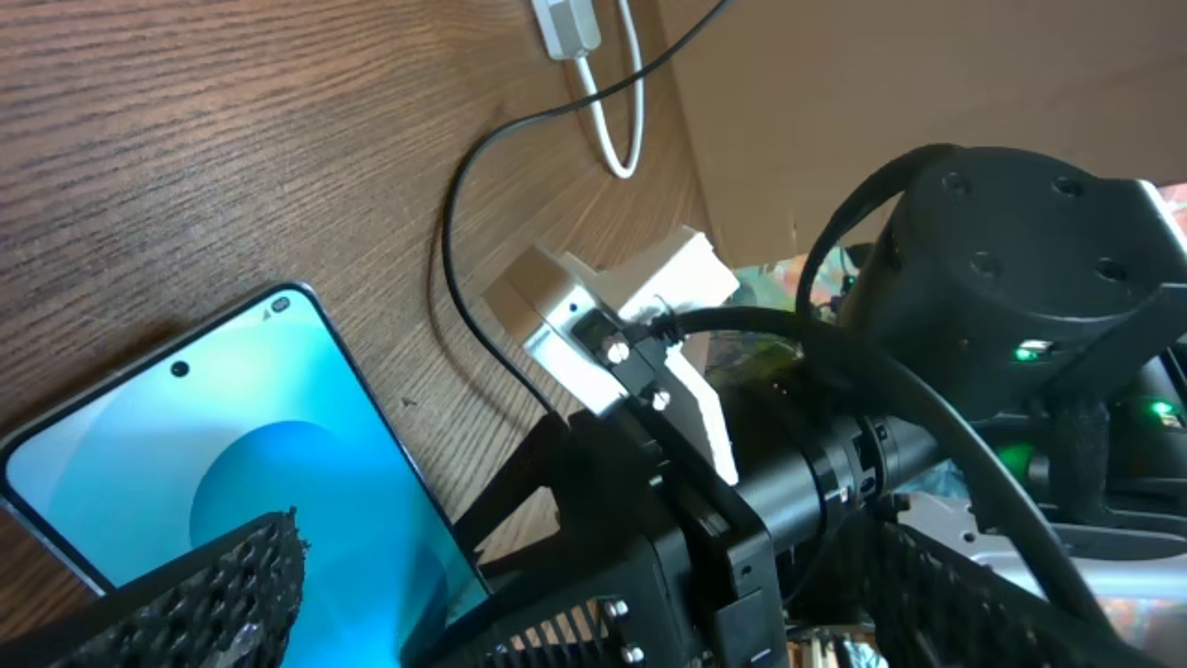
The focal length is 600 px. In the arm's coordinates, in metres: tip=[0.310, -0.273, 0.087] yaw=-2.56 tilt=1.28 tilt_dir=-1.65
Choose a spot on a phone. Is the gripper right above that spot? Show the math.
Phone: pixel (229, 433)
Going straight down, the gripper lands at: (179, 555)
Error right in the image ≈ -0.003 m
Error up in the image ≈ 0.027 m
Image right, in the arm's axes = (cos(yaw), sin(yaw)) = (cos(-2.56), sin(-2.56)) = (-0.836, -0.549)
Image up, in the arm's axes = (-sin(yaw), cos(yaw)) = (0.549, -0.836)
Move = error right × image right + error up × image up = -0.003 × (-0.836, -0.549) + 0.027 × (0.549, -0.836) = (0.017, -0.021) m
New position = tip + move = (0.310, -0.273) + (0.017, -0.021) = (0.327, -0.294) m
Distance to move = √(0.017² + (-0.021)²) = 0.027 m
Lined up (within 0.02 m)? 0.027 ≥ 0.02, so no
